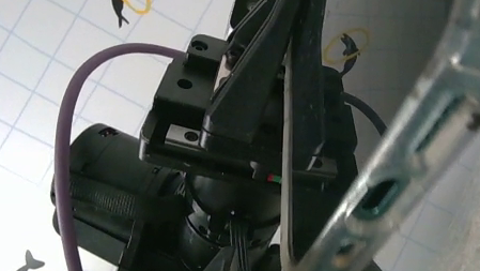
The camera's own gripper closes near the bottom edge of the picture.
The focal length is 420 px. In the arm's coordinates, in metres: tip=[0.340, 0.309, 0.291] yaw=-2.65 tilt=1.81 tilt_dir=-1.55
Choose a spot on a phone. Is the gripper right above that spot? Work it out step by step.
Phone: at (445, 75)
Going straight down, the gripper lands: below the picture
Offset right in the picture: about 0.039 m
Offset up in the picture: about -0.049 m (measured in the arm's xy plane; from this camera angle, the point appears above the landing spot)
Picture right, in the arm's axes = (cos(yaw), sin(yaw)) = (cos(-2.65), sin(-2.65)) = (-0.882, -0.472)
Picture up, in the arm's axes = (-sin(yaw), cos(yaw)) = (0.472, -0.882)
Move = offset right * picture right + offset up * picture up = 0.039 * (-0.882, -0.472) + (-0.049) * (0.472, -0.882) = (-0.058, 0.025) m
New position = tip + move = (0.340, 0.309) + (-0.058, 0.025) = (0.282, 0.334) m
Distance to move = sqrt((-0.058)^2 + 0.025^2) = 0.063 m
Lined up (within 0.02 m)? 0.063 >= 0.02, so no
